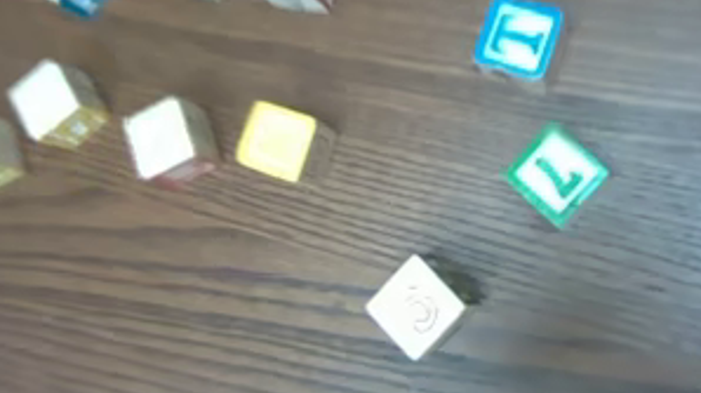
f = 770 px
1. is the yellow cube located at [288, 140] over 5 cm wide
no
